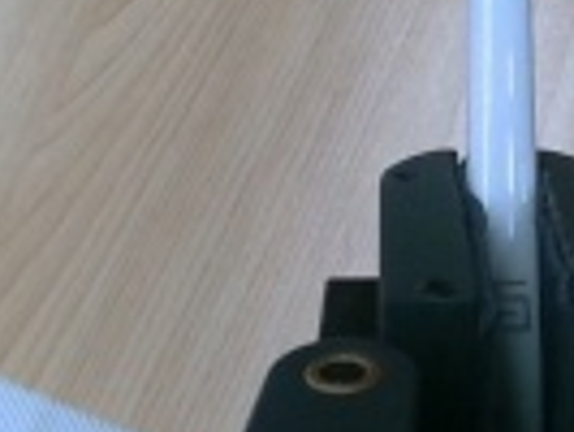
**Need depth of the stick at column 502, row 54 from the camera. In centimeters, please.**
10.7 cm

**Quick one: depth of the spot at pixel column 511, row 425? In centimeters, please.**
9.5 cm

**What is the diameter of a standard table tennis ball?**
40 millimetres

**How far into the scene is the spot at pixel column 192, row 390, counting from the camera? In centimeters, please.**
21.6 cm

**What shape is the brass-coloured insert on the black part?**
A round ring

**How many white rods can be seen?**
One

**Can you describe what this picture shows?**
A black gripper holds a smooth white rod above a light wood-grain surface.

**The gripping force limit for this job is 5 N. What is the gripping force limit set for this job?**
The gripping force limit is 5 N.

